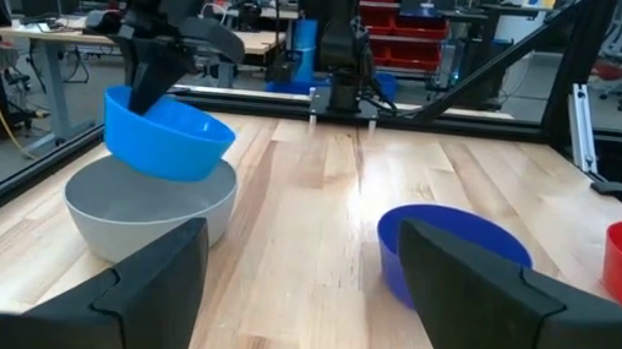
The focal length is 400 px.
Scanning sideways across the image, starting from which edge, left or right, would the grey outer bowl at pixel column 129, row 205 turn up sooner?
Answer:
left
Suppose a robot must pull the light blue bowl at pixel column 173, row 142, not push it, so it ends up further off-centre in the image. Which side of the light blue bowl at pixel column 173, row 142 should the gripper hold, right or left?
Answer:
left
Which way does the grey outer bowl at pixel column 129, row 205 travel if it's shoved outward, away from the photo's middle, left or right?
Answer:
left
